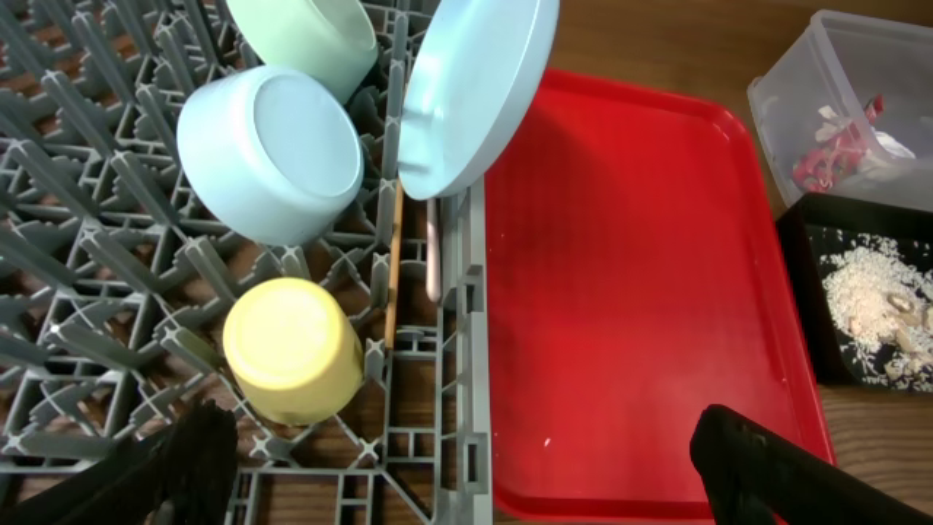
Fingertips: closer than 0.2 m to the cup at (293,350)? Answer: Yes
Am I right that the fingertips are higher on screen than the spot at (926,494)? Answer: Yes
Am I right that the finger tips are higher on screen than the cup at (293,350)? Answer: No
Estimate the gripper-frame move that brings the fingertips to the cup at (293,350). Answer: 0.083 m to the left / 0.065 m down / 0.114 m forward
